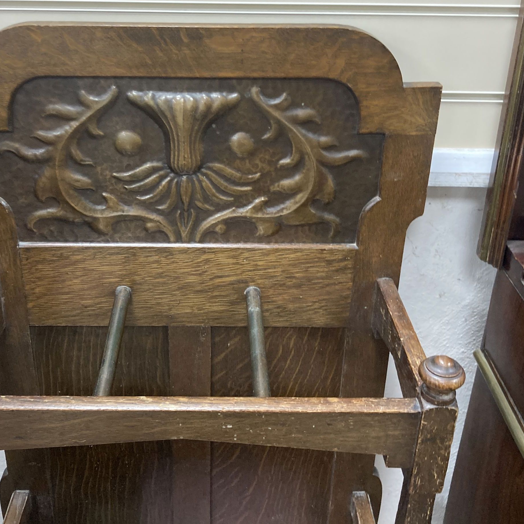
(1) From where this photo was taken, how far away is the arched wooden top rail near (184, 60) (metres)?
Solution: Approximately 1.014 m.
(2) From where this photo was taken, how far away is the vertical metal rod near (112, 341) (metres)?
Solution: Approximately 1.058 m.
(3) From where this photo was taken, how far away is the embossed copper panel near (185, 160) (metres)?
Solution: Approximately 1.069 m.
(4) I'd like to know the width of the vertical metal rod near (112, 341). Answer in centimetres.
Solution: The vertical metal rod near (112, 341): about 1.8 cm.
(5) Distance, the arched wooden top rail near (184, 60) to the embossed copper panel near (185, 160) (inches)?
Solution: It's about 5.2 in.
